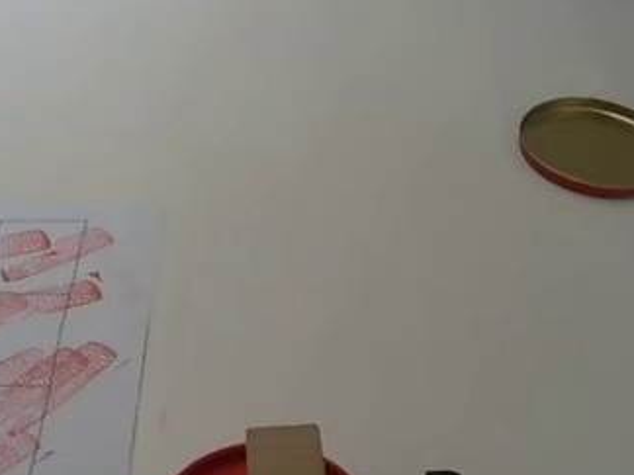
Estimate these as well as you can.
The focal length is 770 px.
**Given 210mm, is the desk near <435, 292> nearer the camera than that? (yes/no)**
No

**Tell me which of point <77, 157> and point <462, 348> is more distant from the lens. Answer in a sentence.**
Point <77, 157> sits farther back.

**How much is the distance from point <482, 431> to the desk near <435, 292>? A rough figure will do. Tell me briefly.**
Roughly 60mm in a straight line.

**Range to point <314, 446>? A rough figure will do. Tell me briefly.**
Maybe 179mm.

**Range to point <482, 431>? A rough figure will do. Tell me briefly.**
241mm from the camera.

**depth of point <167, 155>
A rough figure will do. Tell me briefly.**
332mm from the camera.

